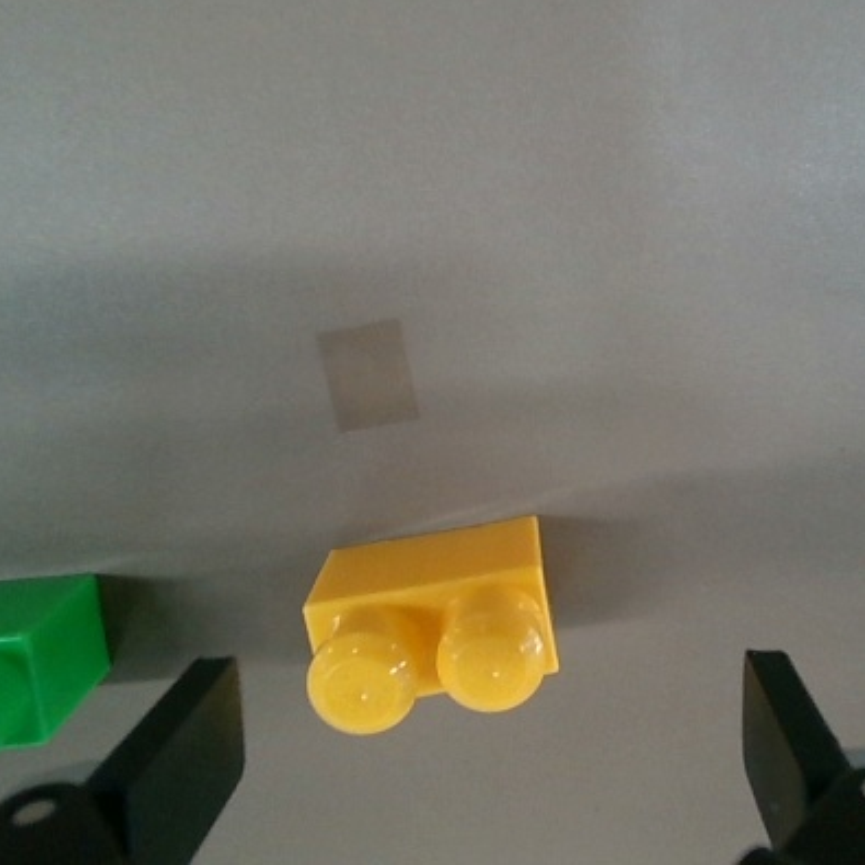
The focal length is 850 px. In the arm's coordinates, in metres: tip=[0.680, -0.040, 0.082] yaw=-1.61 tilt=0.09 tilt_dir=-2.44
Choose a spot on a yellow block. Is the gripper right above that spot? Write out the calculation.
Yellow block: at (414, 618)
Spot straight below the gripper: (496, 507)
Error right in the image ≈ -0.022 m
Error up in the image ≈ -0.018 m
Image right, in the arm's axes = (cos(yaw), sin(yaw)) = (cos(-1.61), sin(-1.61)) = (-0.039, -0.999)
Image up, in the arm's axes = (-sin(yaw), cos(yaw)) = (0.999, -0.039)
Move = error right × image right + error up × image up = -0.022 × (-0.039, -0.999) + (-0.018) × (0.999, -0.039) = (-0.017, 0.023) m
New position = tip + move = (0.680, -0.040) + (-0.017, 0.023) = (0.663, -0.017) m
Distance to move = √((-0.017)² + 0.023²) = 0.029 m
Lined up (within 0.02 m)? 0.029 ≥ 0.02, so no
